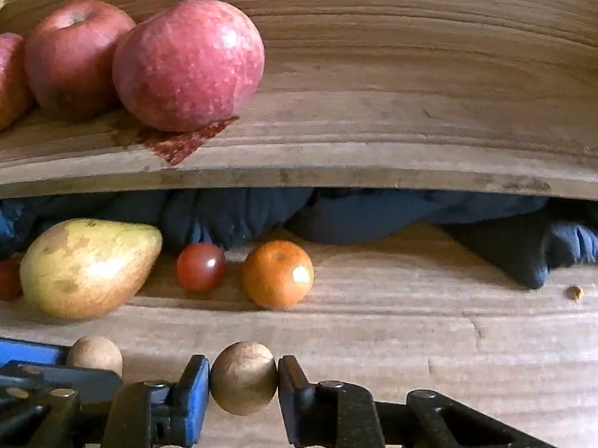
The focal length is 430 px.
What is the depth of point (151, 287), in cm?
22.4
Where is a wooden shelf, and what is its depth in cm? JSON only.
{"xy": [437, 145], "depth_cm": 16.2}
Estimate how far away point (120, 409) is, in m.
0.083
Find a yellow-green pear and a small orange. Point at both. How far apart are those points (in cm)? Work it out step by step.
Yellow-green pear: at (87, 267), depth ≈ 18.6 cm
Small orange: at (276, 273), depth ≈ 19.2 cm
Difference across the image ≈ 8.6 cm
Depth difference = 19.2 − 18.6 = 0.6 cm
Distance = √(difference across the image² + depth difference²) = √(8.6² + 0.6²) = 8.6 cm
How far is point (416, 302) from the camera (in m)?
0.194
